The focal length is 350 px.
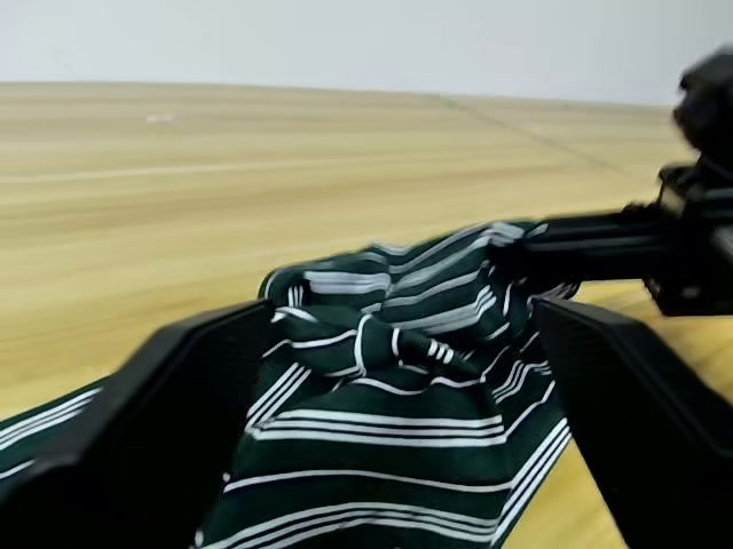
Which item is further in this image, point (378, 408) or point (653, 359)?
point (378, 408)

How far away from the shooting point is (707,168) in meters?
0.171

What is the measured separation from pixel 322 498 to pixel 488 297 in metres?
0.117

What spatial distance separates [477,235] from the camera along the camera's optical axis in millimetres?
178

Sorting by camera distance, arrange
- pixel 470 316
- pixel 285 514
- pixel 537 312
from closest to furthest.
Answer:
pixel 537 312
pixel 285 514
pixel 470 316

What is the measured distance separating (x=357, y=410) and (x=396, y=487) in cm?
3.5

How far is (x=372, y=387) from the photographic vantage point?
0.158 meters

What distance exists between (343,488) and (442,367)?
6.9cm

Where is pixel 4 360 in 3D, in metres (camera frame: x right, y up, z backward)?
(-0.189, -0.035, -0.174)

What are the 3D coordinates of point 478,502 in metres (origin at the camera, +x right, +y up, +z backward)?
(0.044, -0.090, -0.149)

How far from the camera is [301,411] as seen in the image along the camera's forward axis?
0.485 feet

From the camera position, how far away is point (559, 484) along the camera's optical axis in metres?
0.164

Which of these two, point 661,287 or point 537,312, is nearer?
point 537,312

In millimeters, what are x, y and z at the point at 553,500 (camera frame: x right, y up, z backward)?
(82, -95, -158)

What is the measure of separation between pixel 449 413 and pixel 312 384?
0.215 feet

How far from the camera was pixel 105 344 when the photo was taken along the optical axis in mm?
191

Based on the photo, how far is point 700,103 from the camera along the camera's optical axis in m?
0.166

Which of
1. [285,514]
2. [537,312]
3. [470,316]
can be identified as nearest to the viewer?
[537,312]

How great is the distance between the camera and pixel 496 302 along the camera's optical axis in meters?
0.175

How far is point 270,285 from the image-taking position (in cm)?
17.7

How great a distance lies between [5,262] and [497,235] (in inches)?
12.30

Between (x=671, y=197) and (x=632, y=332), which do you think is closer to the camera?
(x=632, y=332)
